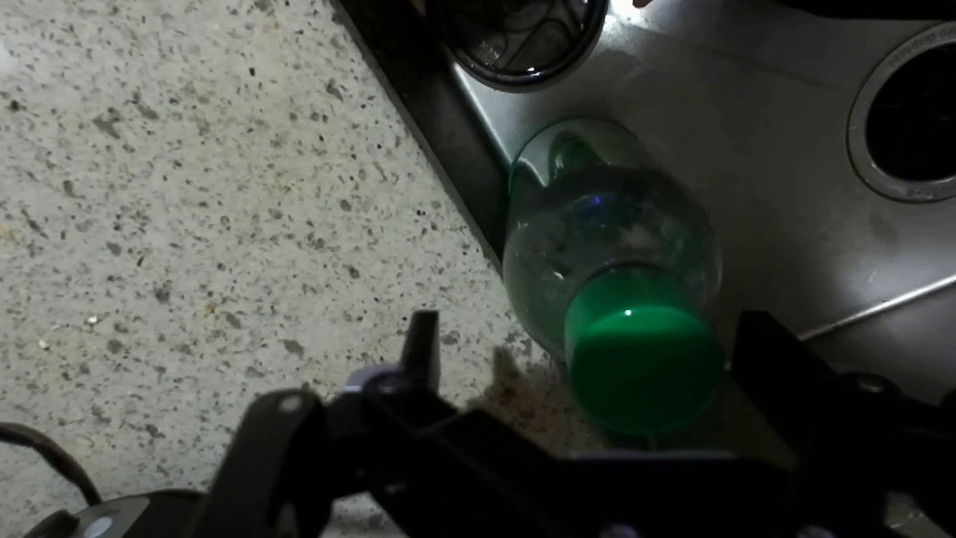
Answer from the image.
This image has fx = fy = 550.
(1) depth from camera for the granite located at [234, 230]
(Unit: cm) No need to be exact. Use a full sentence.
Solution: The distance between the lens and the granite located at [234, 230] is 25 centimetres.
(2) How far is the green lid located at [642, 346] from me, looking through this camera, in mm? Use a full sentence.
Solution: In camera coordinates, the green lid located at [642, 346] has a depth of 145 millimetres.
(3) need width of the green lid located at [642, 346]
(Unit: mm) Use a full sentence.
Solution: The span of the green lid located at [642, 346] from edge to edge is 39 millimetres.
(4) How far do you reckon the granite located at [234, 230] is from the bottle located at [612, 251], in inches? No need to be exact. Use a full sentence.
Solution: The granite located at [234, 230] and the bottle located at [612, 251] sit about 7 inches from each other.
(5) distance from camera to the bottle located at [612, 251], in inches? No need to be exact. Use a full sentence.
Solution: The camera sees the bottle located at [612, 251] at a depth of 7 inches.
